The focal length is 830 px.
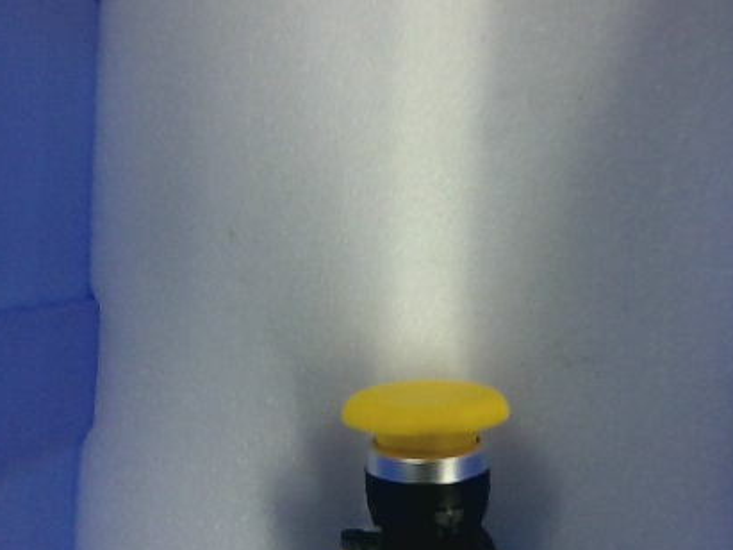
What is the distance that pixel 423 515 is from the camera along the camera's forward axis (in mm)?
182

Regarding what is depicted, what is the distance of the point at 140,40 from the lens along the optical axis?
21.0 cm

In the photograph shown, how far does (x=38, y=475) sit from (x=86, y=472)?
0.096 ft

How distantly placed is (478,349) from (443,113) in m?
0.061

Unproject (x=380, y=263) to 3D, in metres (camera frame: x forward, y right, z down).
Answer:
(0.212, 0.004, -0.003)

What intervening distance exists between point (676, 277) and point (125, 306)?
5.54 inches

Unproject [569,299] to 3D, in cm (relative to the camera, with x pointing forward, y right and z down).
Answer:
(21.2, 5.3, 0.6)

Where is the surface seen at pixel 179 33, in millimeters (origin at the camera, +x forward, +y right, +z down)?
(210, -46, -59)

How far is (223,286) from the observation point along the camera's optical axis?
0.212m

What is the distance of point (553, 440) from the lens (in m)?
0.212

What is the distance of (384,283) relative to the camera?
21.2 centimetres

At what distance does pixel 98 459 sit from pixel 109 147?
0.078 metres

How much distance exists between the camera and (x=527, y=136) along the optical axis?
21.2 cm

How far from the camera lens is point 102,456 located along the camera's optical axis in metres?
0.212

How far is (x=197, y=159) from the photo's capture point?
0.211 m

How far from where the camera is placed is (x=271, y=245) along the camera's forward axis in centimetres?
21.2

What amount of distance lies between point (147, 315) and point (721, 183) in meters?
0.150

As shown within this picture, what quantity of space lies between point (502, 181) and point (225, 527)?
0.114 m
